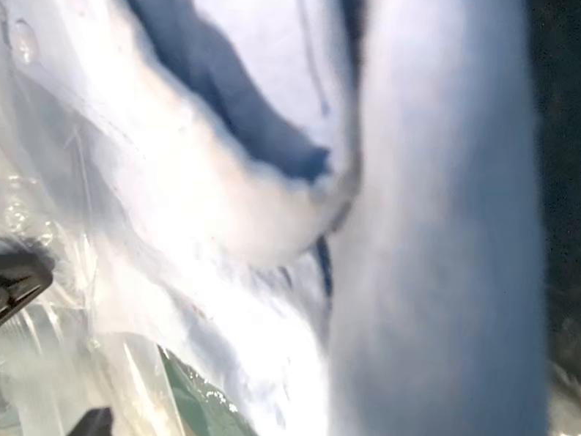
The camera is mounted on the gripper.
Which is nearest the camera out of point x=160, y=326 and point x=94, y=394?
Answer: point x=160, y=326
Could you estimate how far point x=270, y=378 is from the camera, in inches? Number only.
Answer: 5.6
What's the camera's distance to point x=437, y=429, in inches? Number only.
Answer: 3.5
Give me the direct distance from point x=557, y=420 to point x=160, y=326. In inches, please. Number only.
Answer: 4.4
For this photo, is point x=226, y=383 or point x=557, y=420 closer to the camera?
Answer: point x=557, y=420
